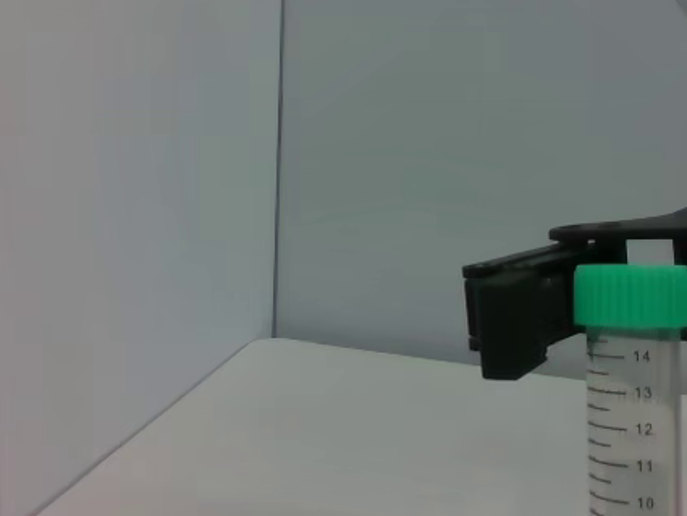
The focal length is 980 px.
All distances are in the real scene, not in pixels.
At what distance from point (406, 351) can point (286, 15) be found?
0.953ft

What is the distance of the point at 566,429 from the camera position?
2.222 feet

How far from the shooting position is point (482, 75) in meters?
0.745

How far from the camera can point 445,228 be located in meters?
0.784

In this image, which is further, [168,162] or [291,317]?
[291,317]

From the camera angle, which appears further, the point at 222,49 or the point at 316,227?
the point at 316,227

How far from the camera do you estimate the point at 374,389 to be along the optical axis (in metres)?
0.730

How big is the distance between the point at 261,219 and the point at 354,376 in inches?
5.71

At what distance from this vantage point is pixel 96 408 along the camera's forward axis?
0.589 metres

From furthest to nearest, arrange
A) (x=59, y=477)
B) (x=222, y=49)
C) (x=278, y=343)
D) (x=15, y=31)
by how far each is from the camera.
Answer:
(x=278, y=343) → (x=222, y=49) → (x=59, y=477) → (x=15, y=31)

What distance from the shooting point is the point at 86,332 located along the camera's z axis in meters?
0.567

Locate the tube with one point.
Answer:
[631,440]

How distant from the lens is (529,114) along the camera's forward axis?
742 millimetres

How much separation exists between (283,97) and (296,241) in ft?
0.394

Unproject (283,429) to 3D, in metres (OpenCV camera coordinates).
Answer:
(-0.039, 0.113, 0.658)

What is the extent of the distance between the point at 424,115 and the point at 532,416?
0.804 feet

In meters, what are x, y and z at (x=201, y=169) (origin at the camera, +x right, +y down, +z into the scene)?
(-0.096, -0.060, 0.671)

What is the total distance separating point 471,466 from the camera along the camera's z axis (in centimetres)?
61.7
